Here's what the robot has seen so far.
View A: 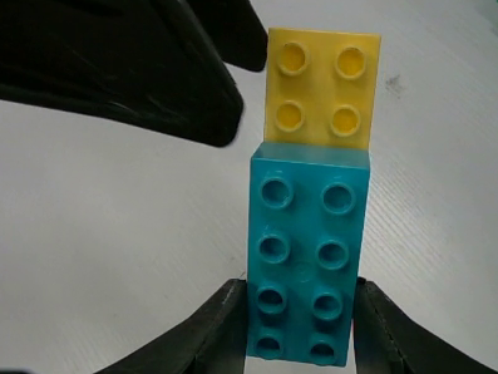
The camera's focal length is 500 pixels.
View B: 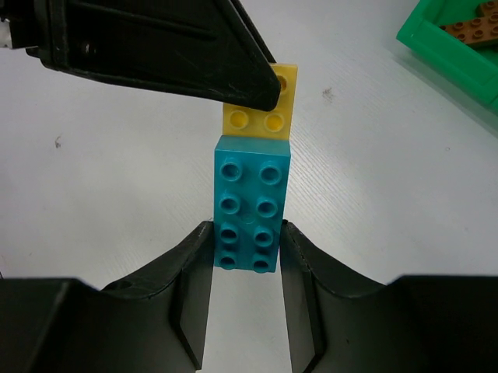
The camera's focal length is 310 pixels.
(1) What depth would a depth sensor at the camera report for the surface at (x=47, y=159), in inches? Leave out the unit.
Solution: 15.8
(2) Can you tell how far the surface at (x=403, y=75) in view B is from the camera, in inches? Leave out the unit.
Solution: 13.8
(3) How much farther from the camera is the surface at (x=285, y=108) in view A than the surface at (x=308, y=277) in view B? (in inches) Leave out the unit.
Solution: 2.6
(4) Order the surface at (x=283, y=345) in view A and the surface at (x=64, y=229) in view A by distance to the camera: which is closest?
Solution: surface at (x=283, y=345) in view A
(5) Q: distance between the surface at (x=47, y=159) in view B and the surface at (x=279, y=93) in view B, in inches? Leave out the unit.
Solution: 15.4
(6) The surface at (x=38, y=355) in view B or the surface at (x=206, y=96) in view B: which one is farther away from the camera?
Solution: surface at (x=206, y=96) in view B
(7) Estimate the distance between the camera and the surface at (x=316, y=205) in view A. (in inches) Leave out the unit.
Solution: 5.1
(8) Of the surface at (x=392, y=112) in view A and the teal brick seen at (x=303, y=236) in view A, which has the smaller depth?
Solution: teal brick seen at (x=303, y=236) in view A
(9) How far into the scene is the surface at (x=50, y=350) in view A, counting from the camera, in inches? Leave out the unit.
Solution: 13.9
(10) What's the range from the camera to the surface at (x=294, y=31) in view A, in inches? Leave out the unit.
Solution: 5.5
